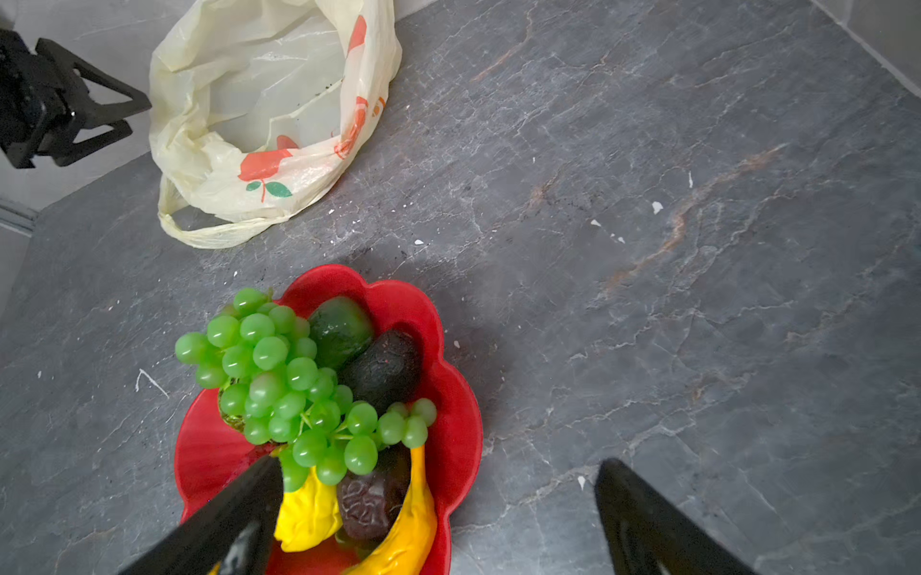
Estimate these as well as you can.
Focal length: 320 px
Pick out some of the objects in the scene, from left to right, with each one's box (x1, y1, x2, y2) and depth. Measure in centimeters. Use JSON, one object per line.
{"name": "white plastic bag", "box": [150, 0, 401, 249], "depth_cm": 49.4}
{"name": "red plastic bowl", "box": [175, 265, 483, 575], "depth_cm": 28.1}
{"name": "green grape bunch", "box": [175, 288, 437, 492], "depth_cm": 18.9}
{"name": "yellow bell pepper", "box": [275, 468, 342, 552], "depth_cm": 21.7}
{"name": "green avocado", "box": [309, 296, 374, 371], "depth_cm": 25.0}
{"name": "dark purple fruit", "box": [337, 444, 411, 541], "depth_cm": 20.6}
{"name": "dark purple fruit", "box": [338, 330, 422, 414], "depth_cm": 23.9}
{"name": "yellow bell pepper", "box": [343, 446, 437, 575], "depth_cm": 19.0}

